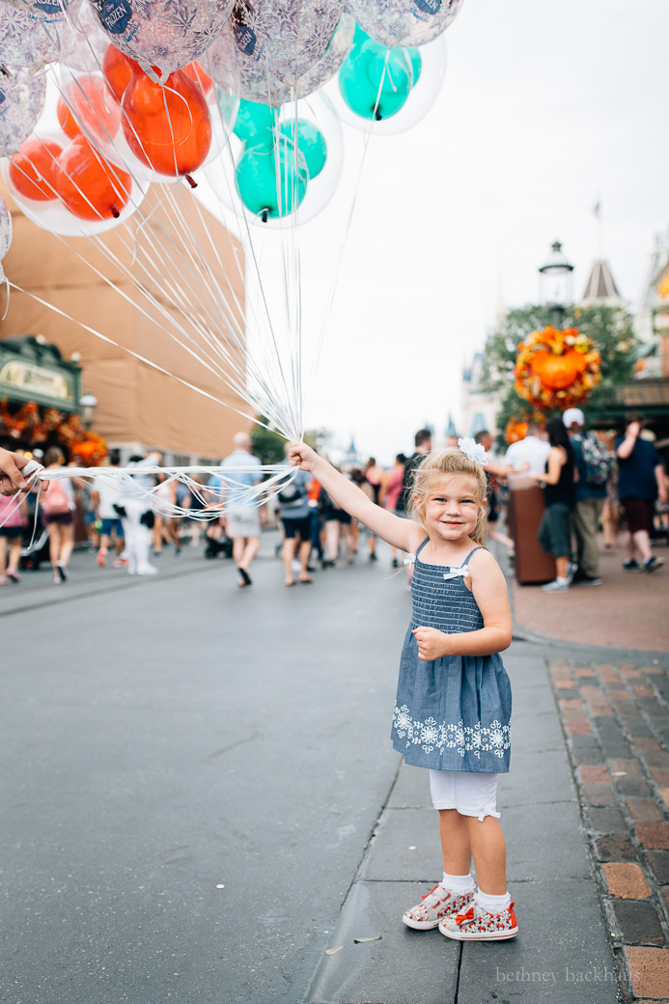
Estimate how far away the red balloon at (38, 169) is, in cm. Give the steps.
Edges: (36, 137), (36, 200)
Actual size ~ 27.3 cm
Size in pixels = 200 - 137 = 63 px
Focal length ~ 840 px
Distance from the camera = focal length * actual size / size in pixels = 840 * 27.3 / 63 = 364.0 cm
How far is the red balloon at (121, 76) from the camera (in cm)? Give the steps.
Edges: (134, 60), (117, 99)
Actual size ~ 15.4 cm
Size in pixels = sqrt((134 - 117)**2 + (99 - 60)**2) = 43 px
Distance from the camera = focal length * actual size / size in pixels = 840 * 15.4 / 43 = 300.8 cm
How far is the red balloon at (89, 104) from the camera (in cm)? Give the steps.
Edges: (77, 78), (113, 139)
Actual size ~ 27.4 cm
Size in pixels = sqrt((113 - 77)**2 + (139 - 78)**2) = 71 px
Distance from the camera = focal length * actual size / size in pixels = 840 * 27.4 / 71 = 324.2 cm
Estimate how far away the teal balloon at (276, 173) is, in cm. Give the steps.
Edges: (270, 136), (270, 217)
Actual size ~ 33.6 cm
Size in pixels = 217 - 136 = 81 px
Distance from the camera = focal length * actual size / size in pixels = 840 * 33.6 / 81 = 348.4 cm
